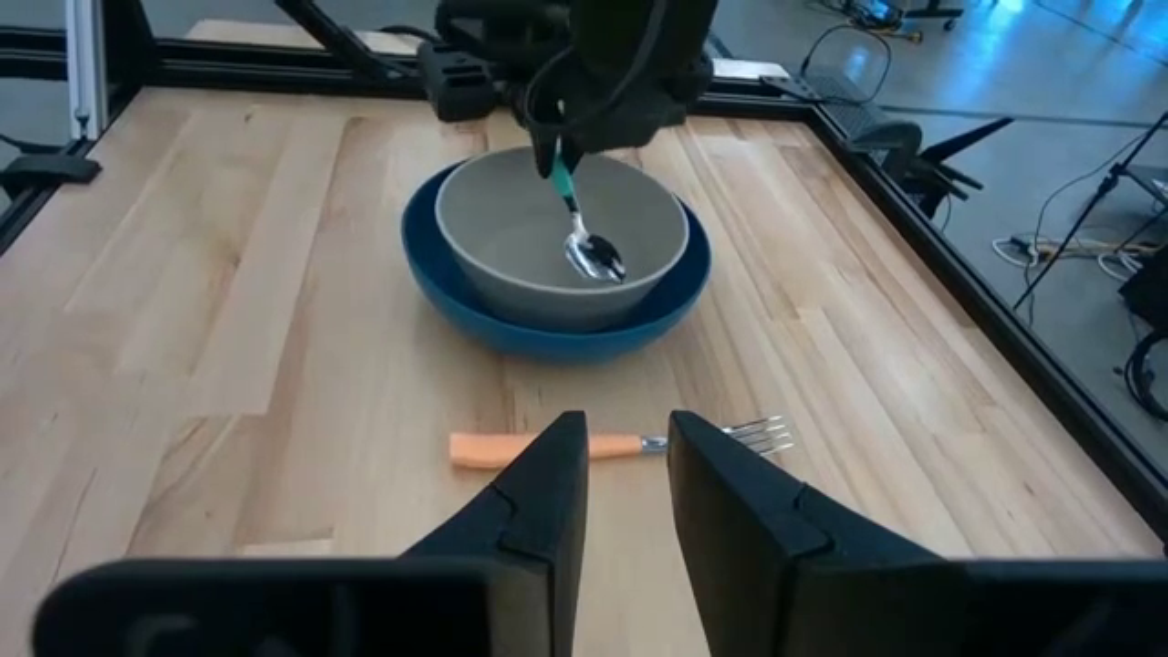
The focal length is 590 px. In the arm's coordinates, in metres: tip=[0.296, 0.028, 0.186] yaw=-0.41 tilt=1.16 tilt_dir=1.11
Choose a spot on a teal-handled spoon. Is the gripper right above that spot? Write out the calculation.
Teal-handled spoon: at (579, 223)
Where the gripper would land: below the image
Offset right in the image ≈ 0.005 m
Offset up in the image ≈ 0.304 m
Image right, in the arm's axes = (cos(yaw), sin(yaw)) = (cos(-0.41), sin(-0.41)) = (0.917, -0.399)
Image up, in the arm's axes = (-sin(yaw), cos(yaw)) = (0.399, 0.917)
Move = offset right * image right + offset up * image up = 0.005 * (0.917, -0.399) + 0.304 * (0.399, 0.917) = (0.126, 0.277) m
Goal = tip + move = (0.296, 0.028) + (0.126, 0.277) = (0.422, 0.305) m
Distance to move = sqrt(0.126^2 + 0.277^2) = 0.304 m
Lined up (within 0.02 m)? 0.304 >= 0.02, so no
